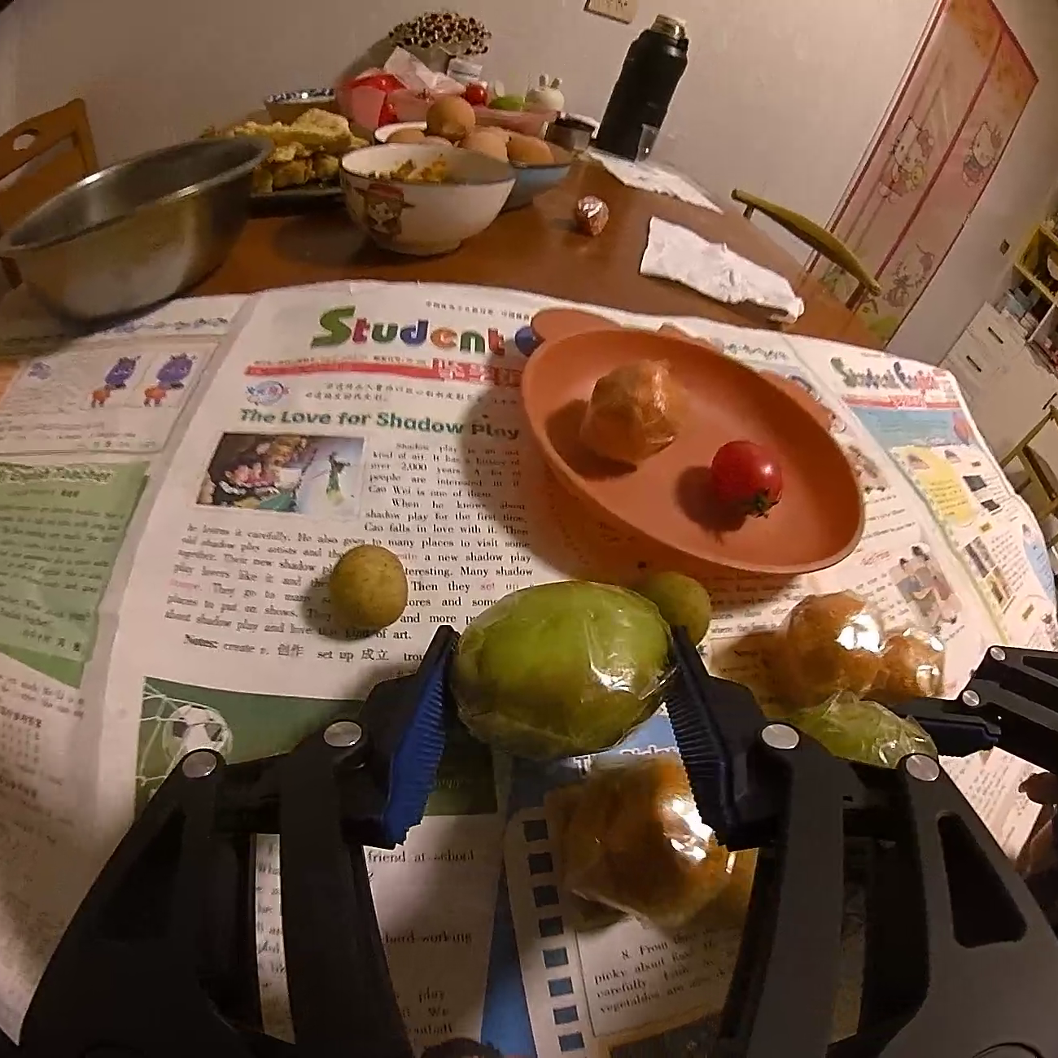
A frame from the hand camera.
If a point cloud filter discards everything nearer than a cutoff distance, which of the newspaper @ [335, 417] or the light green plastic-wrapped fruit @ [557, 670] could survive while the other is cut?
the newspaper

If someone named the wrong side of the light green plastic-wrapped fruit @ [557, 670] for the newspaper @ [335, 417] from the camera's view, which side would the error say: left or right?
right

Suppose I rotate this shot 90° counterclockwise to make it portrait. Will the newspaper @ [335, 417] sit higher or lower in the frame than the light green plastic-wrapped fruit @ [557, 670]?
lower

